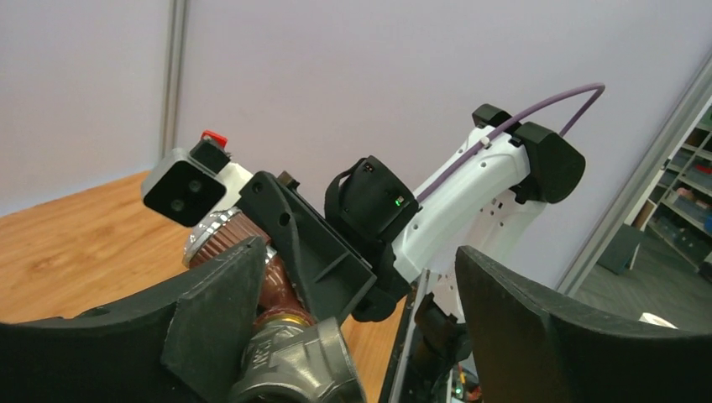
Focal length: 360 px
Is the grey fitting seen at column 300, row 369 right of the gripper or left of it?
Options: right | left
left

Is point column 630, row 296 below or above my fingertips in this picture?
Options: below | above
below

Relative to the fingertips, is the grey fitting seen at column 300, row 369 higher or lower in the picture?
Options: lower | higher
lower

